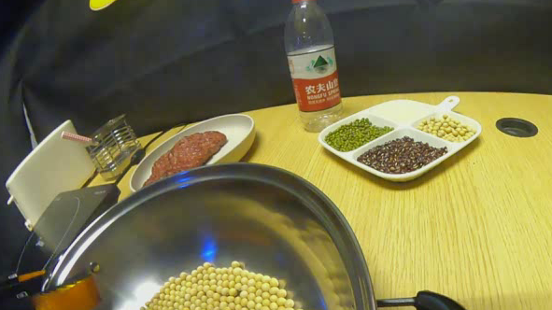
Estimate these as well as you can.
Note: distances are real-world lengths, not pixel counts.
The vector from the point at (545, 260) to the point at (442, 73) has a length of 39.5 cm.
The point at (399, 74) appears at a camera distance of 45.5 cm.
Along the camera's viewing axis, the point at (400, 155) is 27.5 cm out.
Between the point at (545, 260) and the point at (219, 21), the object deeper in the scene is the point at (219, 21).
